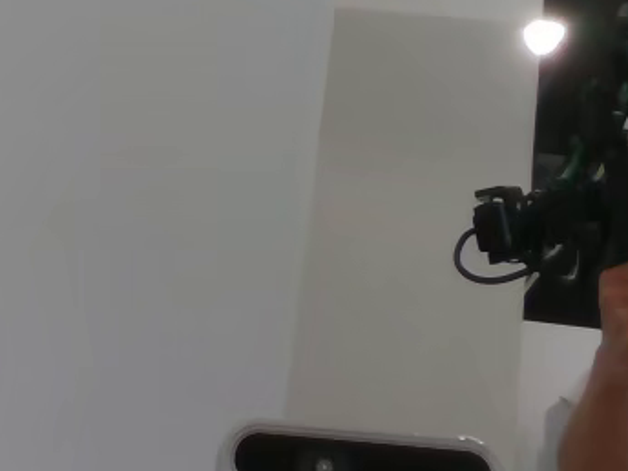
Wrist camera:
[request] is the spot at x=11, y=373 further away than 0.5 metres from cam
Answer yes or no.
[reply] yes
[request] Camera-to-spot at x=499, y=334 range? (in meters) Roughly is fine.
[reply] 1.88
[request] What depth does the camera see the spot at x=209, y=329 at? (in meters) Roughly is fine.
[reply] 0.89
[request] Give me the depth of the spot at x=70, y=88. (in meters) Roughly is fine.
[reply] 0.94
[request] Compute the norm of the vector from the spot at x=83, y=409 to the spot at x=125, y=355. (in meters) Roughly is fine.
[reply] 0.05
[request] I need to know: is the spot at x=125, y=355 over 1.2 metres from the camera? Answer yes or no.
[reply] no
